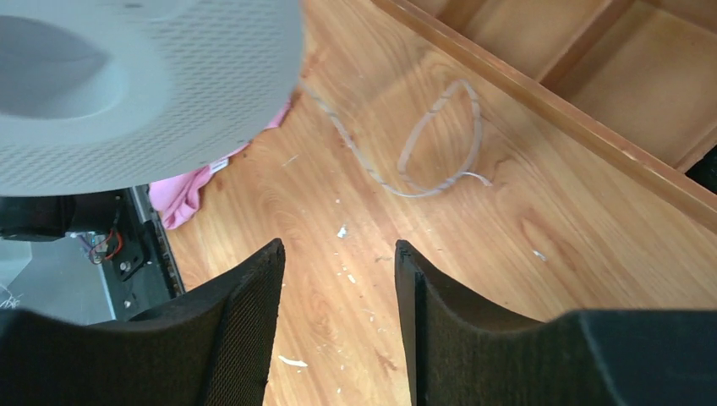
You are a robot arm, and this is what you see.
[request] Pixel (411, 339) and pixel (161, 19): distance (mm)?
[reply] About 129 millimetres.
[request] am i right that pixel (620, 144) is further from camera than pixel (161, 19)
Write 1 for yes and 0 for no.
[reply] 1
[request] Depth-wise, which is further back, pixel (488, 101) or pixel (376, 223)?
[reply] Pixel (376, 223).
[request] Camera-to-pixel (486, 84) range (mm)?
[reply] About 274 millimetres.
[request] Between pixel (307, 19) and pixel (411, 339), which is further from where the shot was taken?
[reply] Pixel (307, 19).
